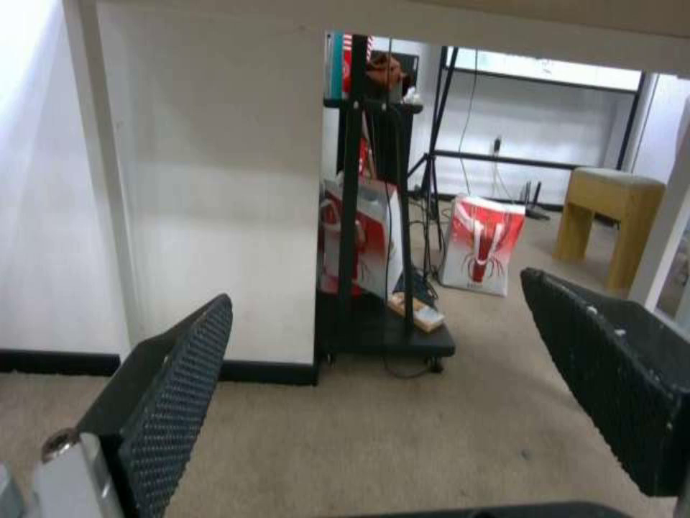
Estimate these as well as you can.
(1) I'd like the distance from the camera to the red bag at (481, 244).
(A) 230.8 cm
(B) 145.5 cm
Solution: (B) 145.5 cm
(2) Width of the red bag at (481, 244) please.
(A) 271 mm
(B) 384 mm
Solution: (A) 271 mm
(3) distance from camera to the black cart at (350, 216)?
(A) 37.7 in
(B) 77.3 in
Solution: (A) 37.7 in
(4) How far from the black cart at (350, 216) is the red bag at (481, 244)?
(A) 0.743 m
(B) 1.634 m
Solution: (A) 0.743 m
